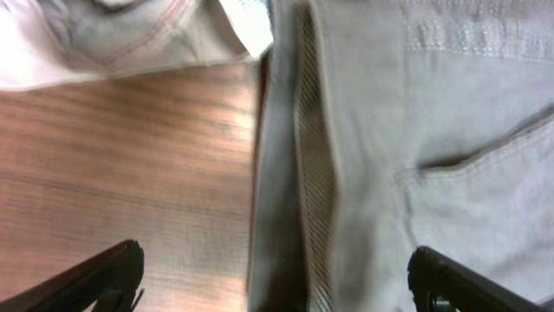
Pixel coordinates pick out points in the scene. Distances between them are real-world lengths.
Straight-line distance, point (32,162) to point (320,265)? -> Around 6.3 in.
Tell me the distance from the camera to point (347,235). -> Around 6.6 in.
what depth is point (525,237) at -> Around 8.0 in.
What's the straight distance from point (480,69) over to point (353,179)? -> Around 4.2 in.
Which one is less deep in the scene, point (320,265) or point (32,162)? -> Point (32,162).
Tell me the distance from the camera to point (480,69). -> Around 6.8 in.
